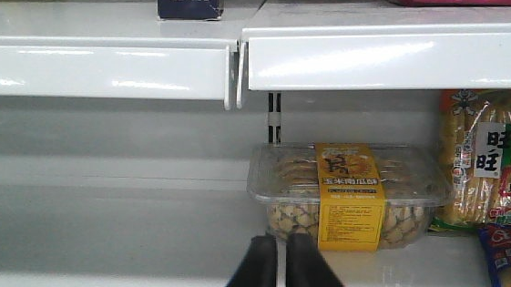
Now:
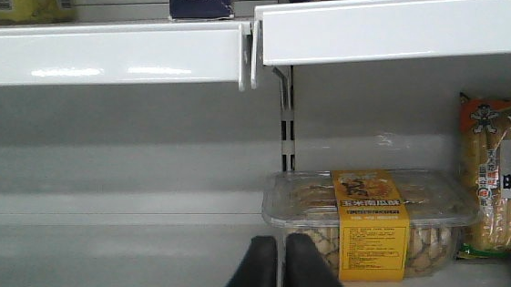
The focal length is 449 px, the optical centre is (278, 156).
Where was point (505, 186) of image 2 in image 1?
[478, 165]
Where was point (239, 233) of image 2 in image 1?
[224, 199]
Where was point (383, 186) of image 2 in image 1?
[363, 163]
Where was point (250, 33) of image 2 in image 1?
[236, 50]
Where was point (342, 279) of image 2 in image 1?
[321, 249]
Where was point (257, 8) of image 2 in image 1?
[243, 29]
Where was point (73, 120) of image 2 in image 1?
hidden
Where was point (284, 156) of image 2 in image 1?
[270, 127]
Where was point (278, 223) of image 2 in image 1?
[262, 200]
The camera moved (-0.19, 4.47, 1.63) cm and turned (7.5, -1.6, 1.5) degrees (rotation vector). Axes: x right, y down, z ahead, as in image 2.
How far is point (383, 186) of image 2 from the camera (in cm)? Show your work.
Same point in image 1: (363, 163)
Lens distortion: small
With the camera's turn undone = (363, 163) rotated by (-7.5, 1.6, -1.5) degrees = (378, 220)
Disparity in y = 220 - 186 = 34 px
Pixels from centre = 220 - 156 = 64 px
Depth = (focal length × move down - pixels from centre × move ahead) / disparity = (449 × 4.47 - 64 × 1.63) / 34 = (2007.03 - 104.32) / 34 = 1902.71 / 34 = 56.0 cm
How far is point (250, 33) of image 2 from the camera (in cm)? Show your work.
Same point in image 1: (236, 50)
Lens distortion: small
With the camera's turn undone = (236, 50) rotated by (-7.5, 1.6, -1.5) degrees = (247, 112)
Disparity in y = 112 - 33 = 79 px
Pixels from centre = 112 - 156 = -44 px
Depth = (focal length × move down - pixels from centre × move ahead) / disparity = (449 × 4.47 - (-44) × 1.63) / 79 = (2007.03 - (-71.72)) / 79 = 2078.75 / 79 = 26.3 cm
